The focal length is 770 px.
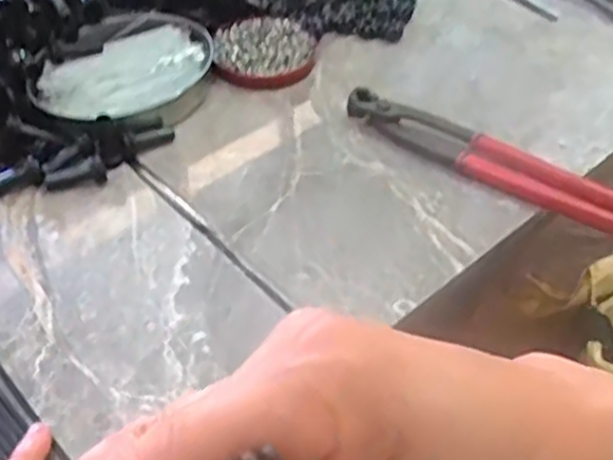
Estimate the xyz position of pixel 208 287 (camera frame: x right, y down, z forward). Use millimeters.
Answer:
(-57, 33, 448)

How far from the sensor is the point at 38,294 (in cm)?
44.1

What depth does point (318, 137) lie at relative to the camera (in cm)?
53.9

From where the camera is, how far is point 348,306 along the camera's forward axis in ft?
1.450

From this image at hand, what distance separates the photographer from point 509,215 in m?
0.490

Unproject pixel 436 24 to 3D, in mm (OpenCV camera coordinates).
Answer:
(107, -169, 636)

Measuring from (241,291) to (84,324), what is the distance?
0.088 metres

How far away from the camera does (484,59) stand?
0.615 m

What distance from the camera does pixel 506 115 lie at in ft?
1.880

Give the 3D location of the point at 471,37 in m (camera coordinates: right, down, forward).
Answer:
(0.135, -0.158, 0.633)

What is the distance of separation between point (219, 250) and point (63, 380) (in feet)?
0.389

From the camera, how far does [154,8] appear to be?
0.590 meters

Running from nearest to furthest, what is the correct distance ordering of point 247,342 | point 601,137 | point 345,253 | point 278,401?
point 278,401
point 247,342
point 345,253
point 601,137

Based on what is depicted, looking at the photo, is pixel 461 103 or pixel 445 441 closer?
pixel 445 441

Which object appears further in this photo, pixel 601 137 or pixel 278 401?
pixel 601 137

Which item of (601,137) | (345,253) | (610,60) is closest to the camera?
(345,253)

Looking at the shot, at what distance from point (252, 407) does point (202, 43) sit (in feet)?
1.486

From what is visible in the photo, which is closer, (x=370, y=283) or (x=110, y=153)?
(x=370, y=283)

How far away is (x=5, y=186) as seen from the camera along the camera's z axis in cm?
49.4

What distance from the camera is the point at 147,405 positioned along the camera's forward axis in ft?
1.300

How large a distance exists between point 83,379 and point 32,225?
0.121m

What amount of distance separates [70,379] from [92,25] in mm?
280

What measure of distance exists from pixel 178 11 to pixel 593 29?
34.0cm
